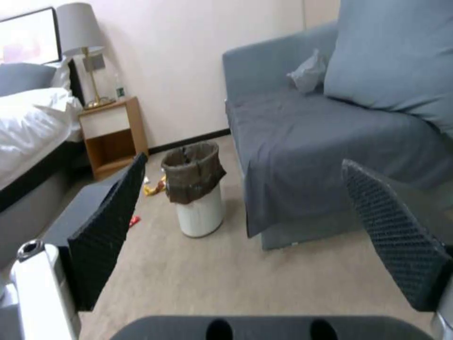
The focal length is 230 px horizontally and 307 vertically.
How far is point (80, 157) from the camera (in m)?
2.035
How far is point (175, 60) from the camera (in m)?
1.972
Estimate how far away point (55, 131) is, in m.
1.476
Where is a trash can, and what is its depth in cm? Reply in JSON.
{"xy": [192, 168], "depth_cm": 88.4}
